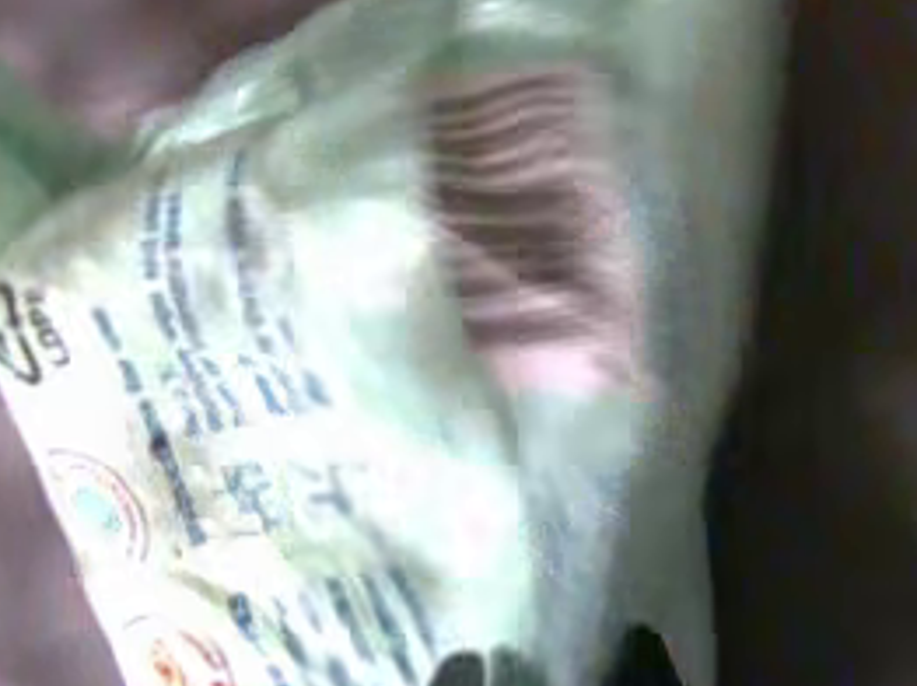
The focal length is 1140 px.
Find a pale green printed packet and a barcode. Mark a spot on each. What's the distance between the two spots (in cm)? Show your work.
Pale green printed packet: pixel (358, 309), depth ≈ 11.1 cm
Barcode: pixel (530, 208), depth ≈ 10.8 cm
Gap in the image plane ≈ 1.9 cm
Depth gap = 11.1 − 10.8 = 0.3 cm
Total distance = √(gap in the image plane² + depth gap²) = √(1.9² + 0.3²) = 1.9 cm
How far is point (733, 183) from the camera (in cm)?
10.8
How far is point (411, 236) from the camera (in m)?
0.108
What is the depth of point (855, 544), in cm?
11.4
